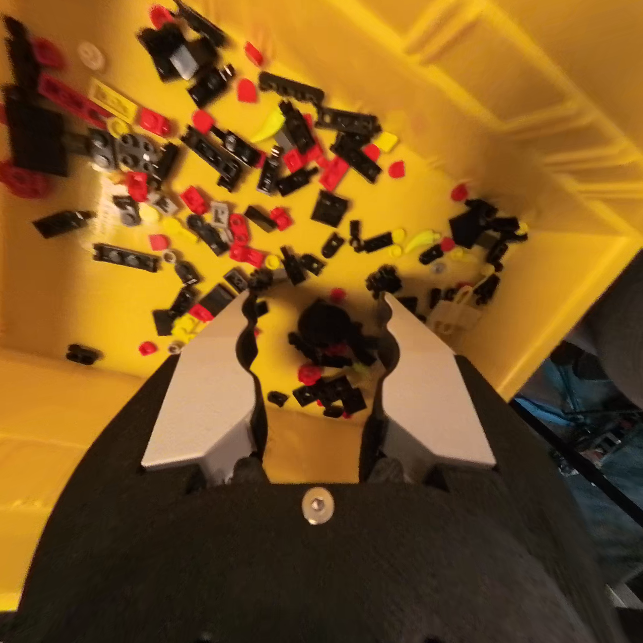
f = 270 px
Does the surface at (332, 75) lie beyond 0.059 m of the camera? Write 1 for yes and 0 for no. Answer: 1
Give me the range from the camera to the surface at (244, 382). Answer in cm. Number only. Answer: 8.0
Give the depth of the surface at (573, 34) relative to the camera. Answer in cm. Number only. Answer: 6.2
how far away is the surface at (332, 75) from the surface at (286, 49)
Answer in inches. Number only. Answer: 0.8
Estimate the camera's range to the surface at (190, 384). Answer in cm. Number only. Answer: 8.0
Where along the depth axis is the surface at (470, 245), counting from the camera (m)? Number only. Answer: 0.167
